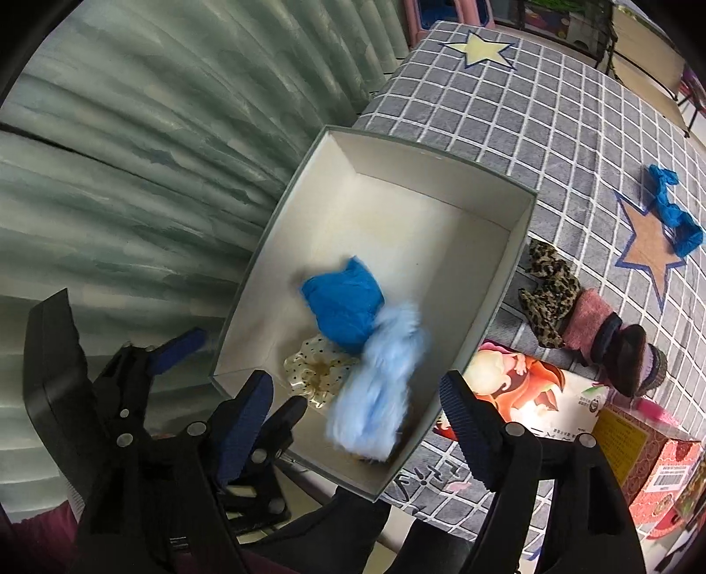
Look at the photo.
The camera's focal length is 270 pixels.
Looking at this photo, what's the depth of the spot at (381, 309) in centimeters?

Seen from the camera, the spot at (381, 309) lies at a depth of 24.4 cm.

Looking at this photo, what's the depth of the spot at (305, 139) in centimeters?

Seen from the camera, the spot at (305, 139) lies at a depth of 75.3 cm.

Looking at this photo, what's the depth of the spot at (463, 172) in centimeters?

Seen from the camera, the spot at (463, 172) lies at a depth of 19.5 cm.

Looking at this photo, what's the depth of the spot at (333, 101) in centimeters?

Seen from the camera, the spot at (333, 101) lies at a depth of 71.9 cm.

